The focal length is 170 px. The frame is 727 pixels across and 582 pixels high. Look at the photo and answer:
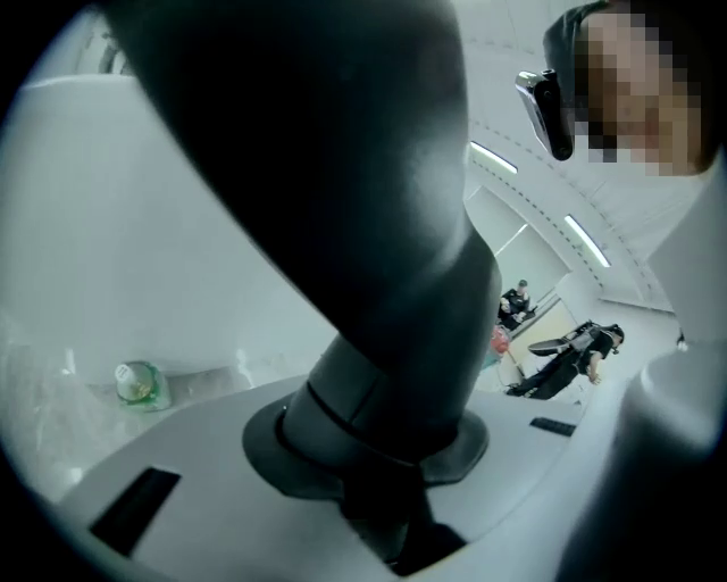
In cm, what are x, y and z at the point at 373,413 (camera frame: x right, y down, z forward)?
(0.4, 5.3, 6.5)

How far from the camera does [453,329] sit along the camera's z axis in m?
0.07

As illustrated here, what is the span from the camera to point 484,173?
13.066ft

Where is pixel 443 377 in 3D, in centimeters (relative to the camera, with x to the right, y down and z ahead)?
(3.5, 3.8, 6.6)

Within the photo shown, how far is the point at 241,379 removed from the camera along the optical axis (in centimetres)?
41.7

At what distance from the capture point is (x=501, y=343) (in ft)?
3.20

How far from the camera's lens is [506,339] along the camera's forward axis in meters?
0.99

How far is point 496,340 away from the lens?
980 mm

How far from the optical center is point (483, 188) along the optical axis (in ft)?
13.71

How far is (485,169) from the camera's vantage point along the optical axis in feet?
12.95

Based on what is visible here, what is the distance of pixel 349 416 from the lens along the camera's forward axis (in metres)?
0.07

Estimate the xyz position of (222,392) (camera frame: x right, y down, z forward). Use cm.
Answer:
(-39.5, 28.8, 35.7)

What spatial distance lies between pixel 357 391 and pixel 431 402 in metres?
0.03

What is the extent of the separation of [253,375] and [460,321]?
1.950 ft
